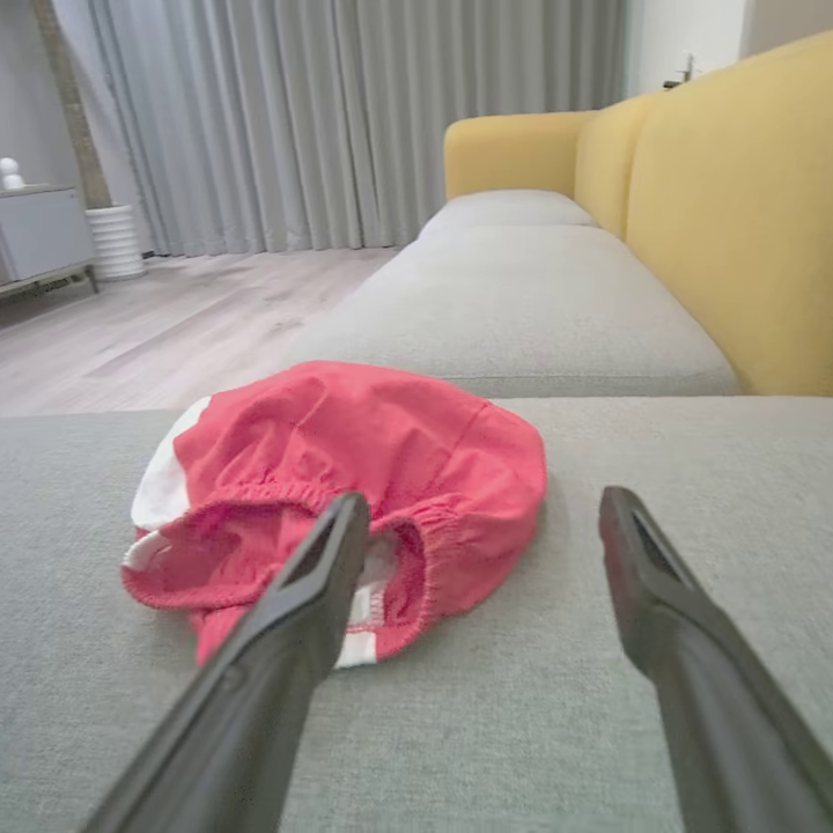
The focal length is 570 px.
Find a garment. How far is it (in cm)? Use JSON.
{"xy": [333, 429], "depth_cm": 25.5}
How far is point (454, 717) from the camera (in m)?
0.197
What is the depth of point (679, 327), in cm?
69.7
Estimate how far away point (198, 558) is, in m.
0.235
